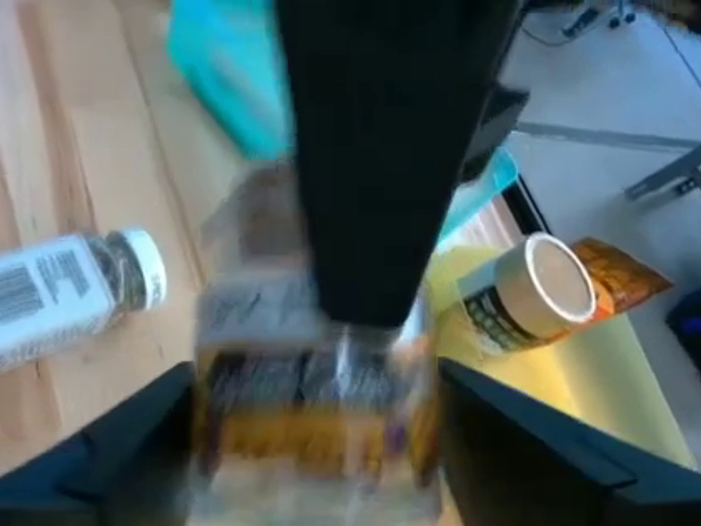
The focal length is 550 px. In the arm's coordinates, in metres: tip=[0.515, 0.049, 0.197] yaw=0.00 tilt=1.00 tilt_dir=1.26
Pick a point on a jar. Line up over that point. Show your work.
Jar: at (312, 415)
Going straight down, the gripper lands at: (328, 388)
Gap right in the image ≈ -0.017 m
Gap up in the image ≈ -0.016 m
Image right, in the arm's axes = (cos(yaw), sin(yaw)) = (cos(0.00), sin(0.00)) = (1.000, 0.000)
Image up, in the arm's axes = (-sin(yaw), cos(yaw)) = (0.000, 1.000)
Move = gap right · image right + gap up · image up = -0.017 · (1.000, 0.000) + (-0.016) · (0.000, 1.000) = (-0.017, -0.016) m
Target = tip + move = (0.515, 0.049) + (-0.017, -0.016) = (0.498, 0.033) m
Length of the move = √((-0.017)² + (-0.016)²) = 0.023 m
Lined up before the move (within 0.02 m)? 0.023 ≥ 0.02, so no
